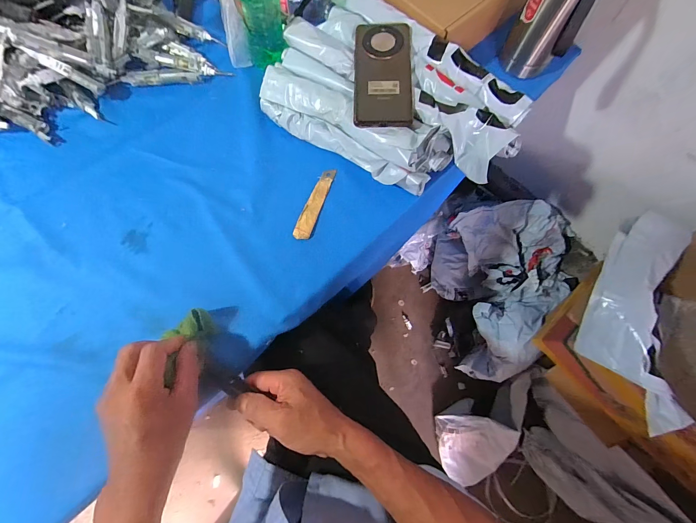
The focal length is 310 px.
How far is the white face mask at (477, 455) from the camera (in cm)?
84.3
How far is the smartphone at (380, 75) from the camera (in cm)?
41.9
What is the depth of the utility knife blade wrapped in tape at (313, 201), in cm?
43.6
